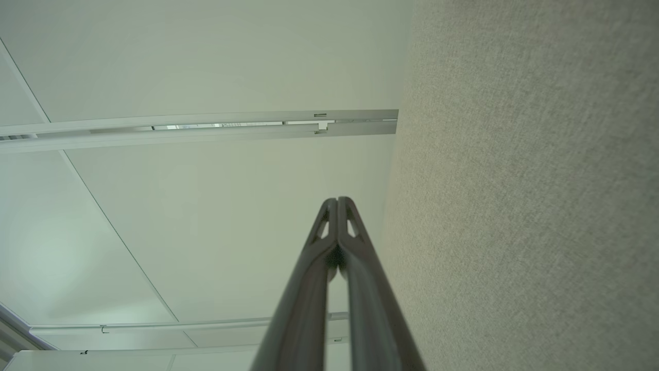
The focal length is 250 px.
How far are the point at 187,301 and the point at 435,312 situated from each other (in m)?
1.155

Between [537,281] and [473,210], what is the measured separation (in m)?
0.068

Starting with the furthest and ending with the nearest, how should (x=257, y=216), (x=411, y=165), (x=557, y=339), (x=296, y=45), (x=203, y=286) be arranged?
(x=203, y=286) → (x=257, y=216) → (x=296, y=45) → (x=411, y=165) → (x=557, y=339)

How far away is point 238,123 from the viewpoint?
702 millimetres

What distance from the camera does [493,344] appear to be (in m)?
0.189

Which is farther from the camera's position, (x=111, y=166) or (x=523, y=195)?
(x=111, y=166)

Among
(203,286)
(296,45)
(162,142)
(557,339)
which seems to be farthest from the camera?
(203,286)

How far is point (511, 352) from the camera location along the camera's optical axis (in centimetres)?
17.2

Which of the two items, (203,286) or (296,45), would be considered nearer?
(296,45)

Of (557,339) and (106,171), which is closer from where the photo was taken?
(557,339)

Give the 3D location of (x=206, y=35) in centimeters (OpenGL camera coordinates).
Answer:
(-28.8, 34.9, -58.1)

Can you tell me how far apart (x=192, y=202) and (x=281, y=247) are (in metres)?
0.348

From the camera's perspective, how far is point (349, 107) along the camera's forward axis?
2.329 ft

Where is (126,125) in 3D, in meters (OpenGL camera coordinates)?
(-0.551, 0.159, -0.671)

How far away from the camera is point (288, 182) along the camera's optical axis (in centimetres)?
80.8

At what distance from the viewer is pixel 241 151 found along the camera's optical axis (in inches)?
29.11

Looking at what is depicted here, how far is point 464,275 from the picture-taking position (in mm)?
222

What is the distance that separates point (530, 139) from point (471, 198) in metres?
0.069

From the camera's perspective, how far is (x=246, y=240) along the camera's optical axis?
923mm

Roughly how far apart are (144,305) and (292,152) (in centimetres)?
100.5

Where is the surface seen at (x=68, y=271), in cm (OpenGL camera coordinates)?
(-100.6, -33.2, -92.6)

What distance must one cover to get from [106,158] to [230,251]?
482 mm

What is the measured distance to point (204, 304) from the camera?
3.635 ft
